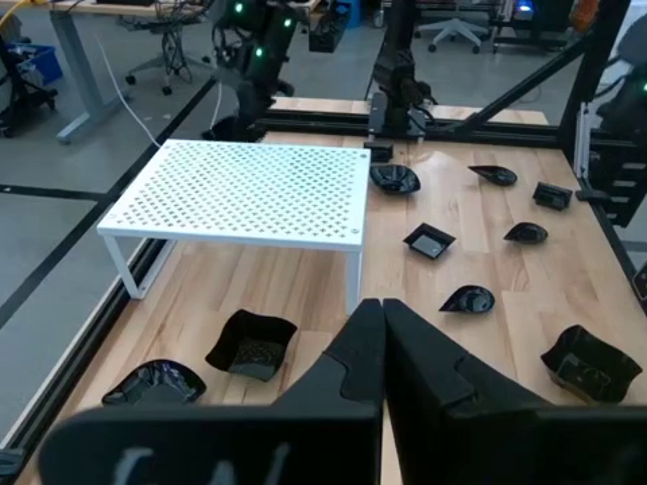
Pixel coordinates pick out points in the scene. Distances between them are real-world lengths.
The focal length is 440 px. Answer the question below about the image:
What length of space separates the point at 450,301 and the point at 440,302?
0.96 inches

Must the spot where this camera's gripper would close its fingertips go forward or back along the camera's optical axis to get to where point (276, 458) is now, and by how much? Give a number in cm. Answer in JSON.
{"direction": "back", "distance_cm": 7.4}

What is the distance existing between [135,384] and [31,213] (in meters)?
2.088

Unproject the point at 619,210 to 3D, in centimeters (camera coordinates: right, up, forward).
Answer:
(69.5, 7.4, 98.4)

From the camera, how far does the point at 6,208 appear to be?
220.3 centimetres

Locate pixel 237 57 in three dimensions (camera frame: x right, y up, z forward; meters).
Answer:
(-0.136, 0.297, 0.707)

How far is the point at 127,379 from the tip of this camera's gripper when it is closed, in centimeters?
47.6

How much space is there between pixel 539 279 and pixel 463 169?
12.29 inches

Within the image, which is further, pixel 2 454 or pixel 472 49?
pixel 472 49

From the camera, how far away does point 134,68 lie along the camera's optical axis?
3254 mm

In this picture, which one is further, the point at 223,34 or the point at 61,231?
the point at 61,231

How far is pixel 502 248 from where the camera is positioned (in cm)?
69.2

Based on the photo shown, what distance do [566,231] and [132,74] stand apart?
3.287m

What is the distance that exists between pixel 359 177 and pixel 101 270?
1.599 meters

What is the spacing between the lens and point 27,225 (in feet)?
6.887

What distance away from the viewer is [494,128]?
956 millimetres

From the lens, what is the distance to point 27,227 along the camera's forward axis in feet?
6.858

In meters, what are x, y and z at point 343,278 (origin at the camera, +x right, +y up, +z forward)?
(0.030, -0.053, 0.650)

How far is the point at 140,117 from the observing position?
286.6 cm

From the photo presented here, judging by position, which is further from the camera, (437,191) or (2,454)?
(437,191)

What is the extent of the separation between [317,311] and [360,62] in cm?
320.1

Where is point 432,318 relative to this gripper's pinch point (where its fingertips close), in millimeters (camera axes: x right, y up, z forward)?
(134, -84, 482)

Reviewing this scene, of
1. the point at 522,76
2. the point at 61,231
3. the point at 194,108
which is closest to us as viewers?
the point at 61,231

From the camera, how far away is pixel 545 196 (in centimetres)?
77.4

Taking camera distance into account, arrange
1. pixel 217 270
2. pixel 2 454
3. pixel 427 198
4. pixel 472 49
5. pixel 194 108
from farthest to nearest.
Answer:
pixel 472 49 > pixel 194 108 > pixel 427 198 > pixel 217 270 > pixel 2 454

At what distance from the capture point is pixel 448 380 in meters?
0.065

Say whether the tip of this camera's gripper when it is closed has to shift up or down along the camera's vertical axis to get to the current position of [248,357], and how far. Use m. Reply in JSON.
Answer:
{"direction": "down", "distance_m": 0.118}
